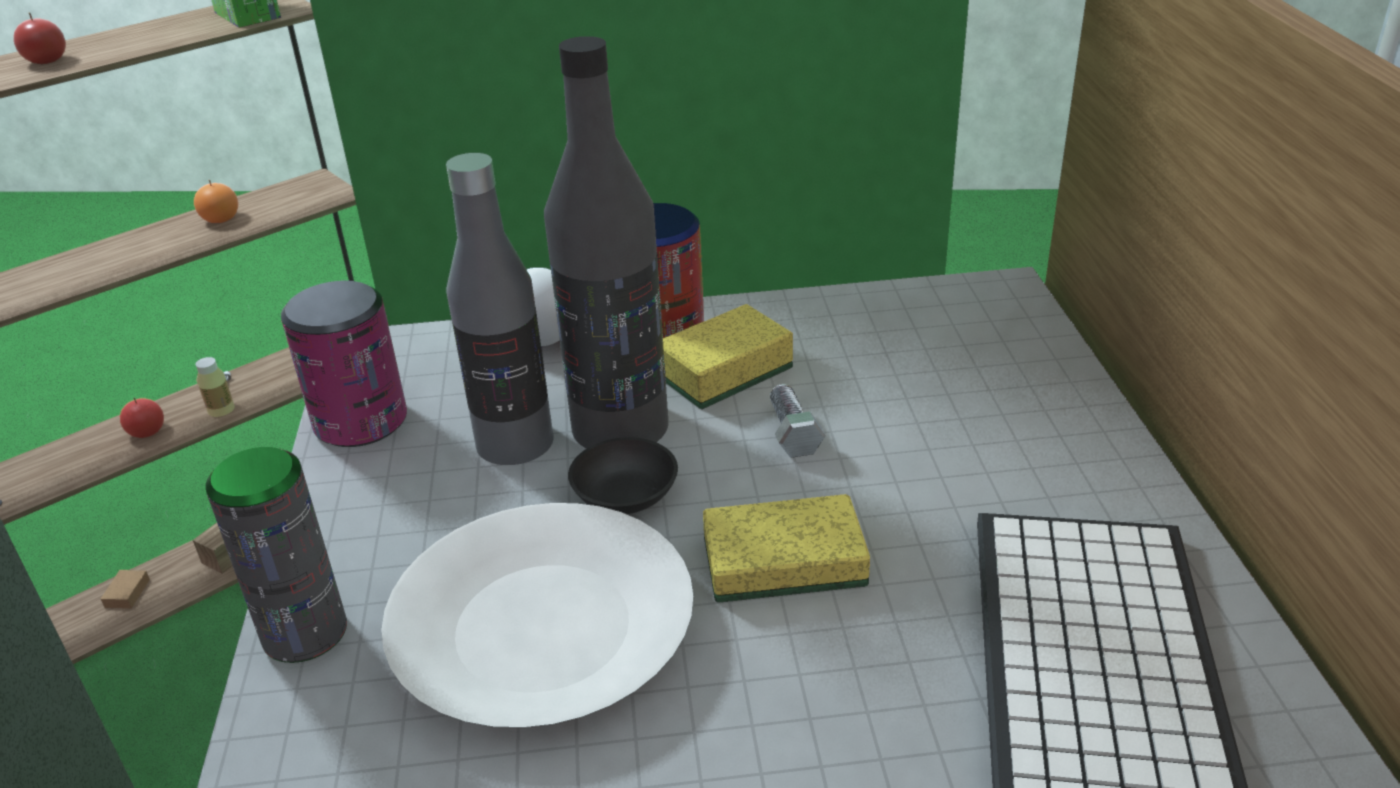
Query: nearer the camera? the spot at (634, 28) or the bottle at pixel (495, 323)
Result: The bottle at pixel (495, 323).
Query: What's the distance between the bowl at pixel (623, 474) and the bottle at pixel (495, 323)?
Result: 146 millimetres.
Query: distance from camera to the bowl at pixel (623, 474)?
Result: 870 millimetres.
Query: Tell me the distance between the camera and the spot at (1197, 328).
Result: 844 millimetres.
Query: What's the camera depth reading for the can at pixel (277, 552)?
Result: 682 millimetres.
